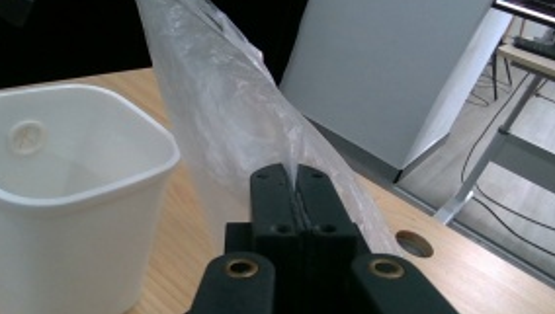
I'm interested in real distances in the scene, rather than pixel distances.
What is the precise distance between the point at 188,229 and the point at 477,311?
328mm

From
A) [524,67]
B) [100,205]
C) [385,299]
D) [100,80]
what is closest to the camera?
[385,299]

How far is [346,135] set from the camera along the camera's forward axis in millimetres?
2087

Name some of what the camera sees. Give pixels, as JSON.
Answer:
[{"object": "clear plastic bag", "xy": [227, 96]}]

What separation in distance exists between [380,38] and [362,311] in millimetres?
1927

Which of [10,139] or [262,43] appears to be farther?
[262,43]

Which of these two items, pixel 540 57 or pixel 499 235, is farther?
pixel 499 235

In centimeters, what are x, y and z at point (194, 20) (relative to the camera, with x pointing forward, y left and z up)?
(16.5, 3.2, 5.3)

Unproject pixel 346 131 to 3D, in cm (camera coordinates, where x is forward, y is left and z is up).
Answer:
(208.0, -32.9, 12.0)

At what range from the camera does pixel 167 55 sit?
159mm

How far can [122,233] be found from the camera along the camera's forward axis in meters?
0.26

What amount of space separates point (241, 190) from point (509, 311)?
1.570 feet

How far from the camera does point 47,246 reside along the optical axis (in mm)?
224

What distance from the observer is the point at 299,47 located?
6.798 ft

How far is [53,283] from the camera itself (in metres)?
0.25

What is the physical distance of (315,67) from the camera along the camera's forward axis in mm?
2063

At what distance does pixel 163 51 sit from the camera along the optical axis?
16.0 cm

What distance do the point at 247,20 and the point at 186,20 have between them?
1.70 meters
